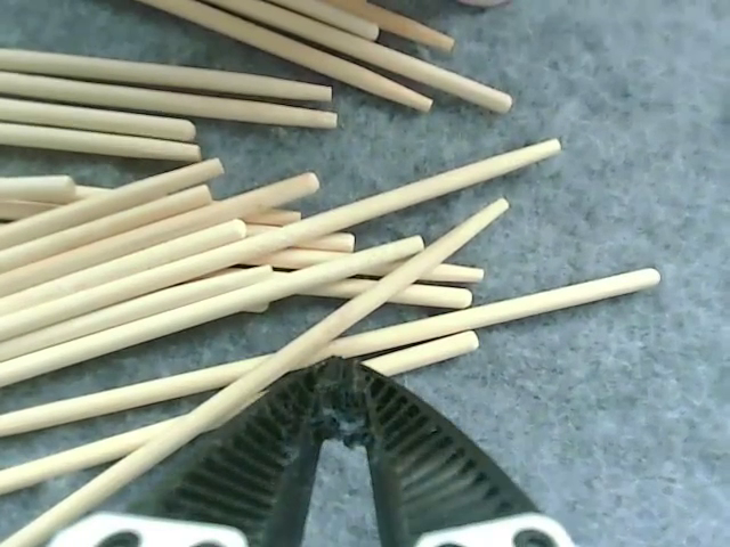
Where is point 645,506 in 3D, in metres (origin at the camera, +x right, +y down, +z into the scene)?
(0.073, 0.064, 0.142)

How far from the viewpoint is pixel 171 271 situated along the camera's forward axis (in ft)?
0.426

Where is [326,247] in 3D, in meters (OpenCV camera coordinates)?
(-0.014, -0.007, 0.140)

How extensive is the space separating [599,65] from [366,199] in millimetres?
91

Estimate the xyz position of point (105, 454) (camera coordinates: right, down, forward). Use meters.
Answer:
(-0.066, 0.044, 0.126)

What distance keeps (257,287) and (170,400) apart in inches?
1.47

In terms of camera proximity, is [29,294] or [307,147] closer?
[29,294]

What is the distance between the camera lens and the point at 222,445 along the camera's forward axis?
92 mm

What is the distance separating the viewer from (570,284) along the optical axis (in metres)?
0.151

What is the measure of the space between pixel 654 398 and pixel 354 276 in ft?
0.303

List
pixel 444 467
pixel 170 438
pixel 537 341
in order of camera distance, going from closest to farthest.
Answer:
pixel 444 467 < pixel 170 438 < pixel 537 341

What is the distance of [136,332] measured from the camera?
0.128 m

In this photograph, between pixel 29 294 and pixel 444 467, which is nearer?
pixel 444 467

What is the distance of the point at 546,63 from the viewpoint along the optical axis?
0.164 metres

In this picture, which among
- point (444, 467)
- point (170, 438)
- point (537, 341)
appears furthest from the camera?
point (537, 341)

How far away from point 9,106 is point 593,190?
0.167 meters

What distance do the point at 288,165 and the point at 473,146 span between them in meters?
0.056

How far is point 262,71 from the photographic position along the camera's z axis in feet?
0.503

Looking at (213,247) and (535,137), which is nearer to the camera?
(213,247)

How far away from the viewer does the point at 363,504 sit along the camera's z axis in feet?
0.440

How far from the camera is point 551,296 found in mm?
145

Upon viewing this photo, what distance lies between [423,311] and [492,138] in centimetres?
5.8

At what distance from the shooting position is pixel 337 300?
5.64 inches
